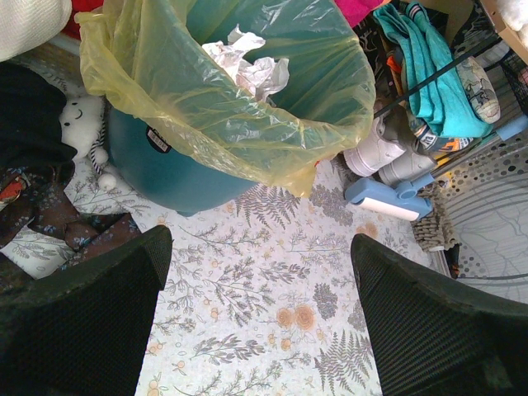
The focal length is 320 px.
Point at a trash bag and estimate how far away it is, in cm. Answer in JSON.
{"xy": [247, 124], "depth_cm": 23.0}
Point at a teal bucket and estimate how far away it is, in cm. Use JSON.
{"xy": [190, 186], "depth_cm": 35.2}
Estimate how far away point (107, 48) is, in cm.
23.8
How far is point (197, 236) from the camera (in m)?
0.471
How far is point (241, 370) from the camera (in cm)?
43.5
